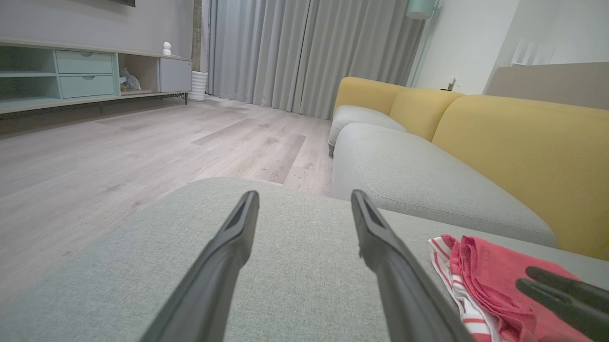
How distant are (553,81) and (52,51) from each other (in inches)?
105.42

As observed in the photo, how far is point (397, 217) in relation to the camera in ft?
1.384

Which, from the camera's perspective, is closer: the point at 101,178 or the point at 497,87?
the point at 101,178

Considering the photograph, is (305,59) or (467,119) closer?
(467,119)

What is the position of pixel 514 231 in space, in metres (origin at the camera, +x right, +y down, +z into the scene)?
(0.534, 0.128, 0.569)

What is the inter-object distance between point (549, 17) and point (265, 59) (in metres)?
3.043

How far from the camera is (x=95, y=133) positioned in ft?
4.677

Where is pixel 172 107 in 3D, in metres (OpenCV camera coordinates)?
(-1.386, -0.779, 2.424)

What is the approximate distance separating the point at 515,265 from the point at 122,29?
290.3cm

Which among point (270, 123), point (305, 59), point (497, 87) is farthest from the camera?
point (305, 59)

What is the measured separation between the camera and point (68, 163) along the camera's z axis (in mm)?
1050

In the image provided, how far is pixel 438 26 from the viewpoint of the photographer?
8.567 ft

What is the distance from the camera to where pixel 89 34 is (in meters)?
1.698

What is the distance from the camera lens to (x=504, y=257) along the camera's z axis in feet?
0.804

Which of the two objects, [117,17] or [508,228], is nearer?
[508,228]

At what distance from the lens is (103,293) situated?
0.197 metres

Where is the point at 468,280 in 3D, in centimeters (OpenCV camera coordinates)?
(17.2, 10.5, 23.7)

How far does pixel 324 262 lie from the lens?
0.268 metres

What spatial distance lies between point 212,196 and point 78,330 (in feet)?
0.760

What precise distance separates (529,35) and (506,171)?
126.0 cm

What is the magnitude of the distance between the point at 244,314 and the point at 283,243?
102 mm

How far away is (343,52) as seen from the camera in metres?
3.274

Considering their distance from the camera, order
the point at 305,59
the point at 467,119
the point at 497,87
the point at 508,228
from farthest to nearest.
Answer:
the point at 305,59 → the point at 497,87 → the point at 467,119 → the point at 508,228
